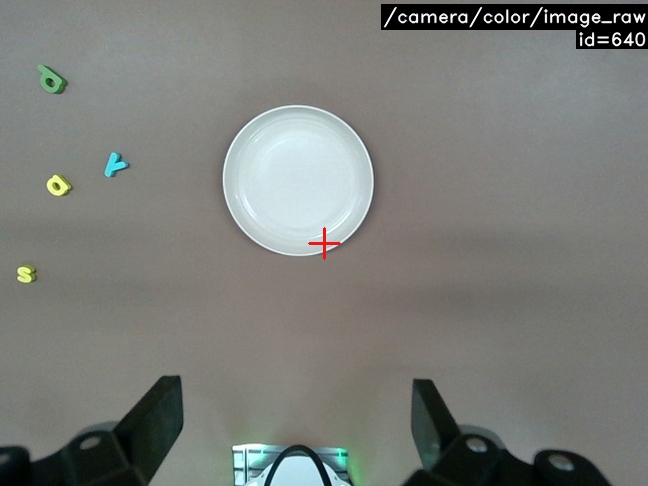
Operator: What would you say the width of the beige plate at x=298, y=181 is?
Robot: The beige plate at x=298, y=181 is roughly 19.9 centimetres across.
